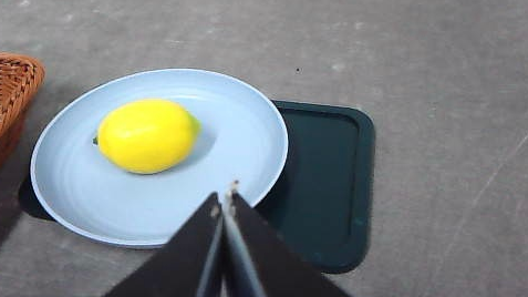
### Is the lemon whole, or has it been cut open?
The lemon looks whole, with no cut visible.

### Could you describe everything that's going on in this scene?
A yellow lemon sits on a round, pale blue plate, which rests partly over a dark tray on a grey surface. The edge of a brown woven item shows at the left. Dark gripper fingers reach in from the bottom of the view, near the plate's rim.

### Can I get the width of the yellow lemon near (146, 135)? A rough figure will do. Tell me briefly.
Somewhere near 65 mm.

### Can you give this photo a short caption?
Lemon on a pale blue plate

